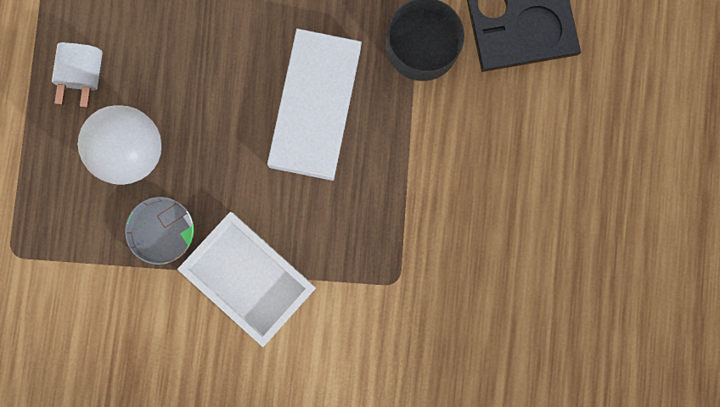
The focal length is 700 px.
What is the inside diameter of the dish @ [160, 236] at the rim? 5.6 cm
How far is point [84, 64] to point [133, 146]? 10.2 cm
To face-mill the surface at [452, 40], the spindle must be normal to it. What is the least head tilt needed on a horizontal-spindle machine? 90 deg
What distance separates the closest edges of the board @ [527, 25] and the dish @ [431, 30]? 1.5 cm
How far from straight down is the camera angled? 6 deg
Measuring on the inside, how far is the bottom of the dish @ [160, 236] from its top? 1.1 cm
